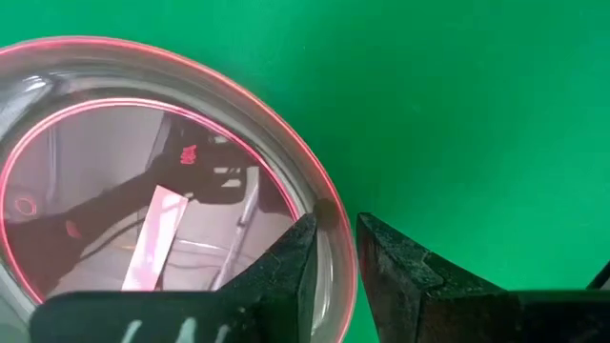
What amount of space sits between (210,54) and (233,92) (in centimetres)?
1.6

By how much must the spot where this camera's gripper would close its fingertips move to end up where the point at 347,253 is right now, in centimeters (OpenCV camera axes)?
(0.5, 1.1, 0.5)

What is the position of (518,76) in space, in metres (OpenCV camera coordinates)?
(0.075, -0.035, 0.108)

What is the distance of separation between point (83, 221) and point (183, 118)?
0.190 ft

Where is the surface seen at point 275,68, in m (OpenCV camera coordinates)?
(-0.011, -0.037, 0.106)

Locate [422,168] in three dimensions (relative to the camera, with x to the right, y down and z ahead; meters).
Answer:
(0.045, -0.002, 0.120)

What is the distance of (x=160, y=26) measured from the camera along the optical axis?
0.101 m

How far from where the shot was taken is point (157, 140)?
10.7cm

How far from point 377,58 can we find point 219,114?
57mm

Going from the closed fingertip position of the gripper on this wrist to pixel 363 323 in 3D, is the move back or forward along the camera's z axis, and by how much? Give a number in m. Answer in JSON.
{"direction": "forward", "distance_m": 0.032}

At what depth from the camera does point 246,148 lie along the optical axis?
4.28 inches

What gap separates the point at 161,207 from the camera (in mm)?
115

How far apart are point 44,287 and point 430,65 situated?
0.174 meters

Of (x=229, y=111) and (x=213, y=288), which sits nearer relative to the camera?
(x=229, y=111)

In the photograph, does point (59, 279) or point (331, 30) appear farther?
point (59, 279)

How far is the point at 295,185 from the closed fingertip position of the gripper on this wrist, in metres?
0.021

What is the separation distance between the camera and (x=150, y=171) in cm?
11.1

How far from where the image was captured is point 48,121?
0.104 m

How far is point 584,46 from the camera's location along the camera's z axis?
0.105 meters

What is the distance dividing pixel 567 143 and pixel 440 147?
49 mm

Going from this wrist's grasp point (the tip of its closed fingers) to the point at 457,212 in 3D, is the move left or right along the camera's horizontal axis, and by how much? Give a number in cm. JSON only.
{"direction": "right", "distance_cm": 5.2}

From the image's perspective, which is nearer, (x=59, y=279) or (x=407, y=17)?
(x=407, y=17)

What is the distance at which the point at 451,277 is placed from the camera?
0.062m

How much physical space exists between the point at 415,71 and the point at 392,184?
0.043 meters

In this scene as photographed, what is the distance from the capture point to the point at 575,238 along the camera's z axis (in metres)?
0.131
